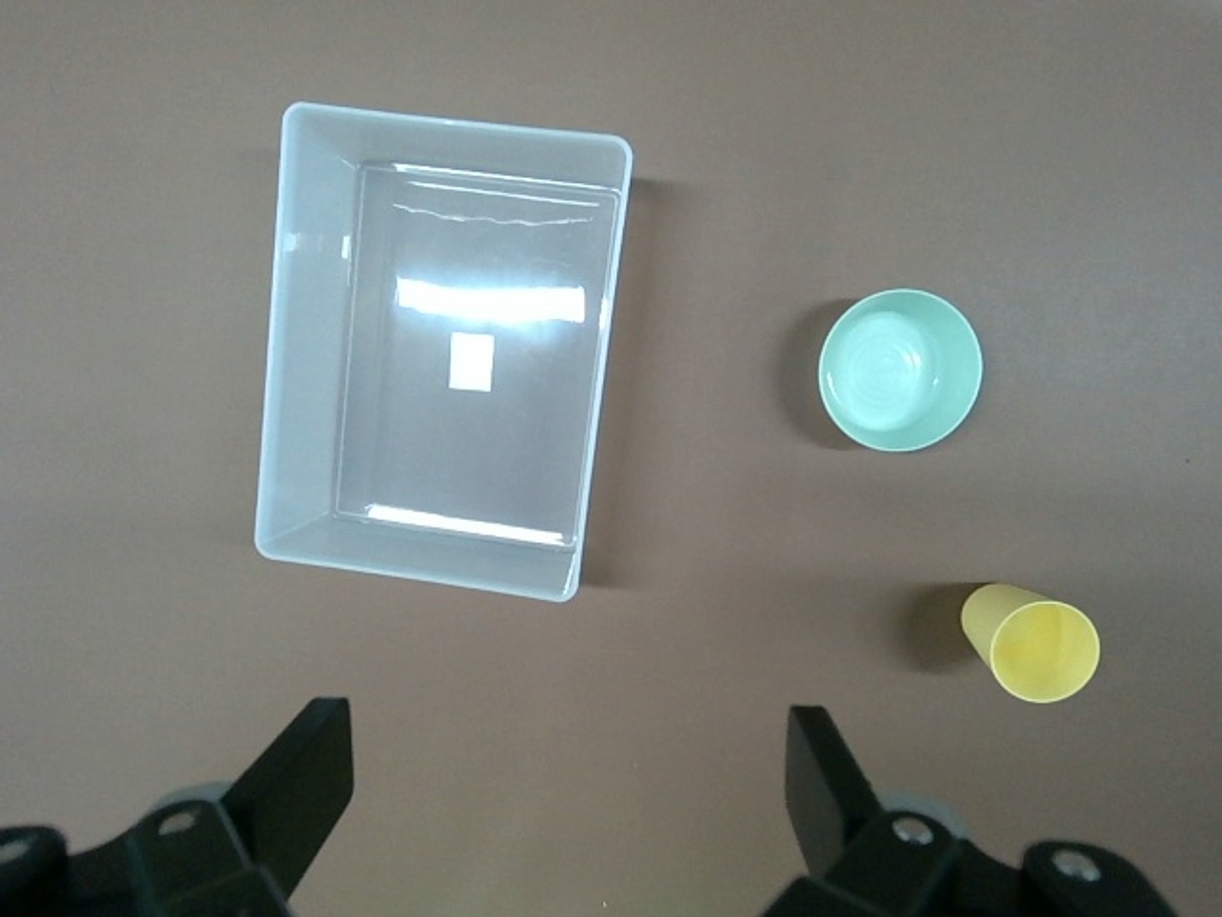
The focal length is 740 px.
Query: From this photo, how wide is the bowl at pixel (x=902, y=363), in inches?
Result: Approx. 4.6 inches.
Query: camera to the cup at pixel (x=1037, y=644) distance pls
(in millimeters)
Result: Approx. 585 millimeters.
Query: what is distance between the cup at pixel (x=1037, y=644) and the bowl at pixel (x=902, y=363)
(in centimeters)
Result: Approx. 24.8 centimeters.
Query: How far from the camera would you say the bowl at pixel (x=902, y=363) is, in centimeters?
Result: Approx. 58.8 centimeters.
